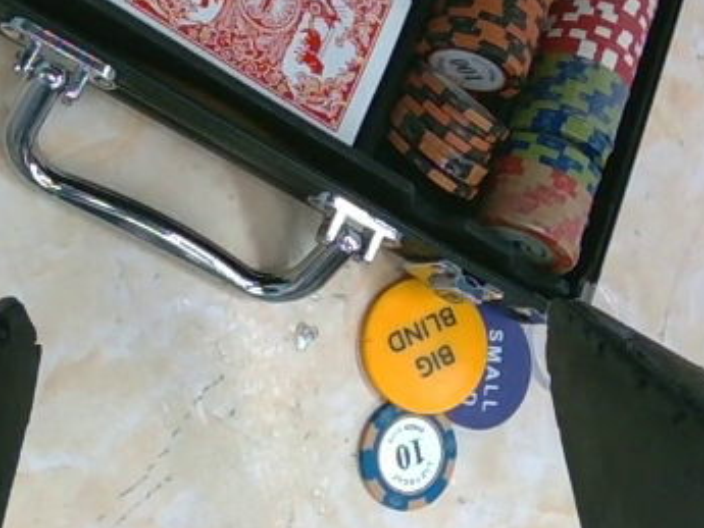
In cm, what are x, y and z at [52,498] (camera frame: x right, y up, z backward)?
(-9.0, -7.0, -26.2)

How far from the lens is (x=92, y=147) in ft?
0.89

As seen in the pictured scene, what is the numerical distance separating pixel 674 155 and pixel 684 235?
3.6 cm

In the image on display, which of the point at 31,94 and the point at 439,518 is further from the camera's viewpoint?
the point at 439,518

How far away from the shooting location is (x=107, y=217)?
26.5cm

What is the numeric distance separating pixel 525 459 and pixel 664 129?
16.0 cm

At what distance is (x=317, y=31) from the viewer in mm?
277

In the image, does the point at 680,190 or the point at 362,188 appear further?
the point at 680,190

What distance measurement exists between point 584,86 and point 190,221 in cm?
14.5

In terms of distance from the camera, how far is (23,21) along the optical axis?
22.9cm

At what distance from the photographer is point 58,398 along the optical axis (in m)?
0.26

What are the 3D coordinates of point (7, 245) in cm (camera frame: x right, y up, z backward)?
(-10.3, 0.6, -25.7)

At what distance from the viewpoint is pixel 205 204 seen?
0.947 ft

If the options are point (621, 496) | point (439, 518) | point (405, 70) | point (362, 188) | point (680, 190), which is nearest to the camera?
point (621, 496)

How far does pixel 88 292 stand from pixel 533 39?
17.0 centimetres

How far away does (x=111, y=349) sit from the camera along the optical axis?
27.2 cm

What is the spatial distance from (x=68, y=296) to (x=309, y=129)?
90 mm

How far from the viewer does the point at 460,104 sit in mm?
287

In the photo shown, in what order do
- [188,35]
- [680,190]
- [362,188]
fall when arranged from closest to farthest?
1. [188,35]
2. [362,188]
3. [680,190]

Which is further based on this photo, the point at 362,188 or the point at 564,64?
the point at 564,64

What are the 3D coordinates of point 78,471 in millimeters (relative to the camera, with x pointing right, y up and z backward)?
(-83, -63, -266)

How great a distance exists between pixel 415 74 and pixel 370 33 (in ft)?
0.07

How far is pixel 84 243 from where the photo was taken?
0.881ft
